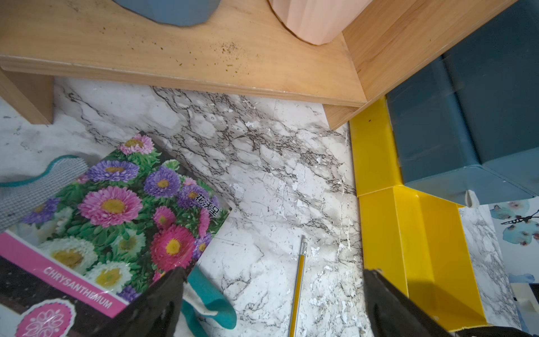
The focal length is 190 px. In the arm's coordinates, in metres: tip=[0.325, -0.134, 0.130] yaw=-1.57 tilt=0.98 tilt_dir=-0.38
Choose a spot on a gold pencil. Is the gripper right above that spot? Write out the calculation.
Gold pencil: at (304, 239)
Spot straight below the gripper: (216, 269)
Gap right in the picture ≈ 0.106 m
Gap up in the picture ≈ 0.031 m
Picture right, in the arm's axes = (cos(yaw), sin(yaw)) = (cos(-1.57), sin(-1.57)) = (0.001, -1.000)
Picture up, in the arm's axes = (-sin(yaw), cos(yaw)) = (1.000, 0.001)
Move = gap right · picture right + gap up · picture up = 0.106 · (0.001, -1.000) + 0.031 · (1.000, 0.001) = (0.031, -0.106) m
New position = tip + move = (0.325, -0.134) + (0.031, -0.106) = (0.356, -0.240) m
Length of the move = √(0.031² + (-0.106)²) = 0.110 m
Lined up (within 0.02 m)? 0.110 ≥ 0.02, so no
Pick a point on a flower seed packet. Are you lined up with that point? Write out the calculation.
Flower seed packet: at (132, 222)
Spot straight below the gripper: (216, 269)
Gap right in the picture ≈ -0.077 m
Gap up in the picture ≈ 0.033 m
Picture right, in the arm's axes = (cos(yaw), sin(yaw)) = (cos(-1.57), sin(-1.57)) = (0.001, -1.000)
Picture up, in the arm's axes = (-sin(yaw), cos(yaw)) = (1.000, 0.001)
Move = gap right · picture right + gap up · picture up = -0.077 · (0.001, -1.000) + 0.033 · (1.000, 0.001) = (0.033, 0.077) m
New position = tip + move = (0.325, -0.134) + (0.033, 0.077) = (0.358, -0.057) m
Length of the move = √(0.033² + 0.077²) = 0.084 m
Lined up (within 0.02 m)? 0.084 ≥ 0.02, so no
